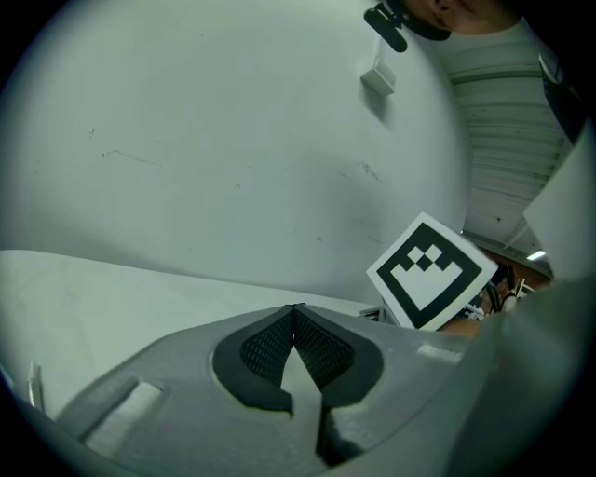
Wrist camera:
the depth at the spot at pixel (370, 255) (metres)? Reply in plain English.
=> The depth of the spot at pixel (370, 255) is 0.383 meters.
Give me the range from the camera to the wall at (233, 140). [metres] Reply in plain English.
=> The camera's distance to the wall at (233, 140) comes out to 0.186 meters.
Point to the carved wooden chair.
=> I can't find the carved wooden chair in this picture.
